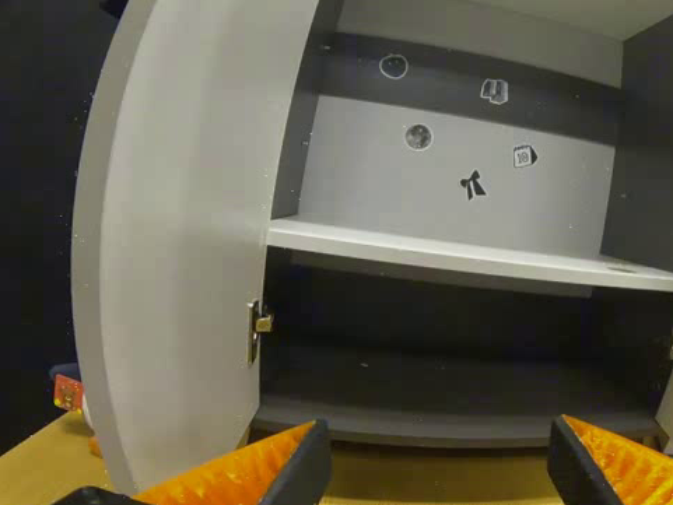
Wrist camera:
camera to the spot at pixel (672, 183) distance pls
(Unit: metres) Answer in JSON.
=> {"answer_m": 0.437}
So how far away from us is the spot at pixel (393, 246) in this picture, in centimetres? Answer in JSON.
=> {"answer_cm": 38.2}
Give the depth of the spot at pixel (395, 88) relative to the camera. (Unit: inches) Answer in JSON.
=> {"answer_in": 23.9}
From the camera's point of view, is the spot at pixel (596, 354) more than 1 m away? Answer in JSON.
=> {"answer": false}
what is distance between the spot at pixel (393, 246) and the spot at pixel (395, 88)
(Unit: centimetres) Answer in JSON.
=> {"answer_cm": 34.9}
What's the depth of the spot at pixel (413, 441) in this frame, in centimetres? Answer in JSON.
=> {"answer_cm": 39.4}
